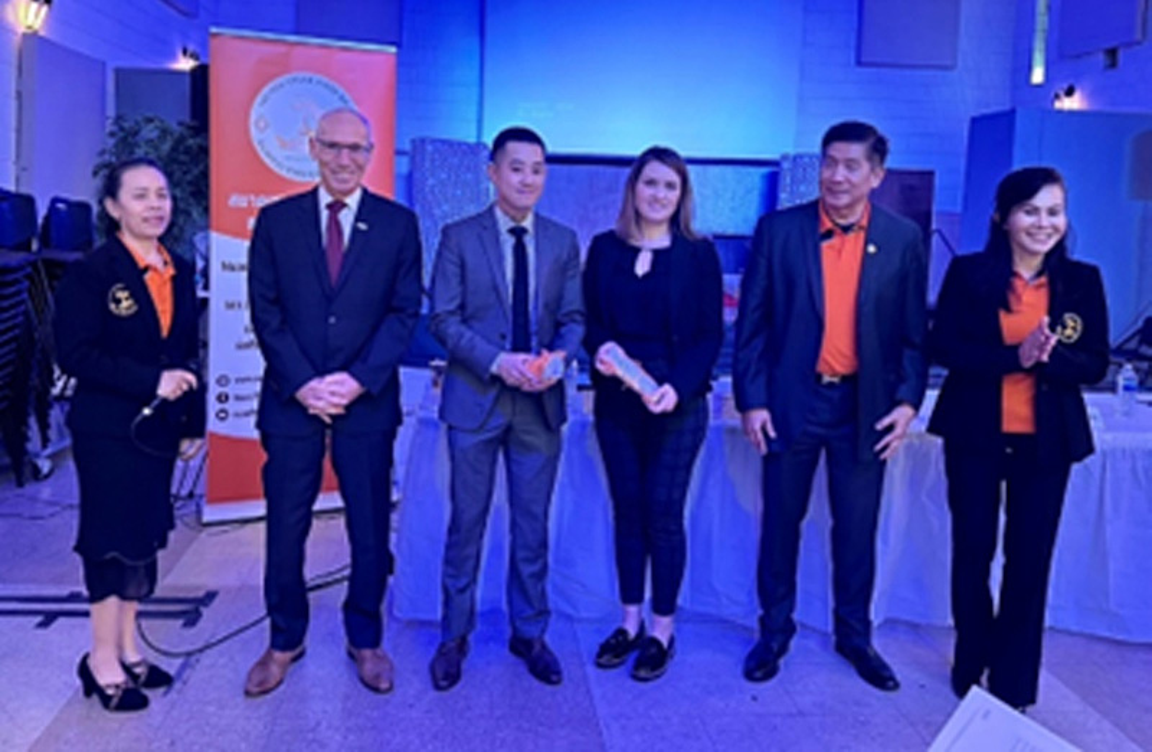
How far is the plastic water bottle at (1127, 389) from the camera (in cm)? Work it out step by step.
Edges: (1127, 362), (1127, 415)
True span: about 19.5 cm
Span in the image = 415 - 362 = 53 px
Focal length: about 1000 px
Depth = focal length * true span / span in the image = 1000 * 19.5 / 53 = 367.9 cm
